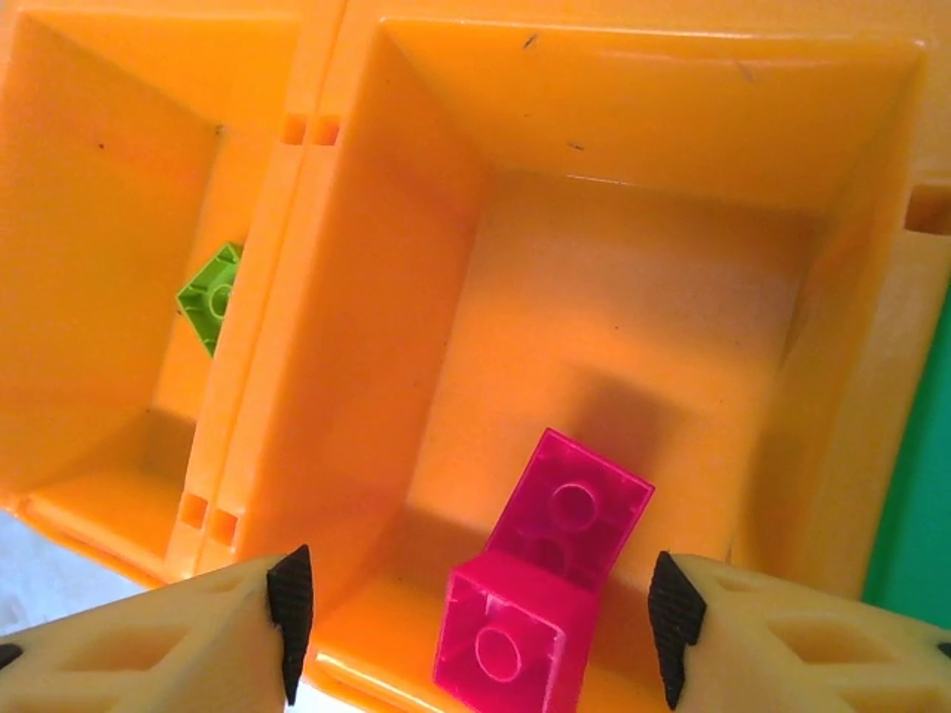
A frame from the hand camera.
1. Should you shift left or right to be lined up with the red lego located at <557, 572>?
right
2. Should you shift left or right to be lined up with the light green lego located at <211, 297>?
left
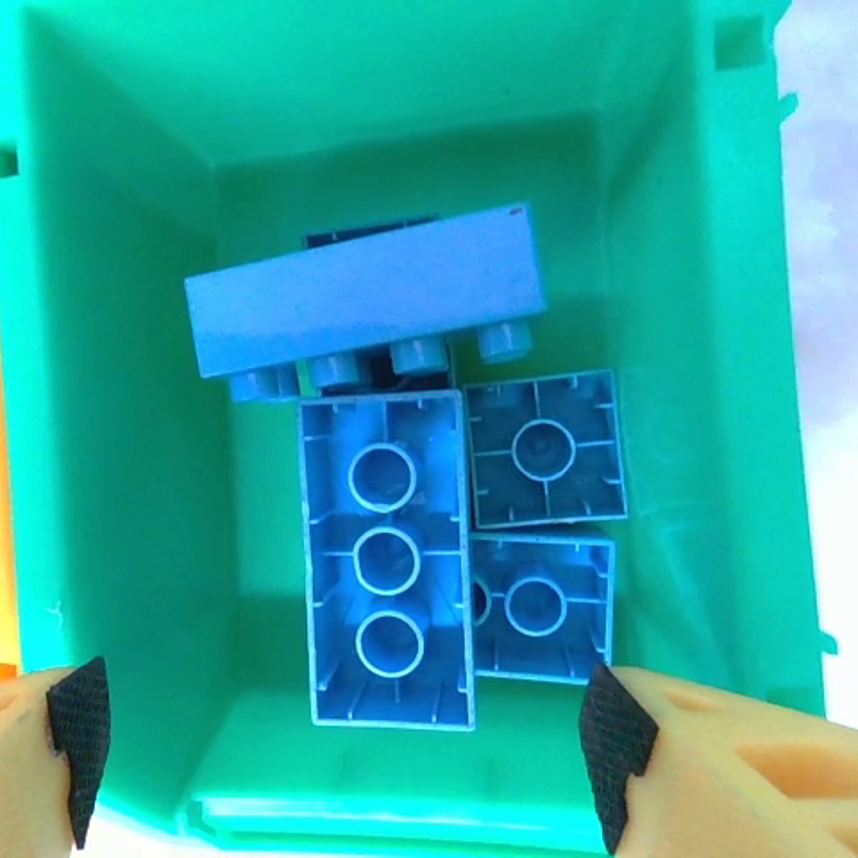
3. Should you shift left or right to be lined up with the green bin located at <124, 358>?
left
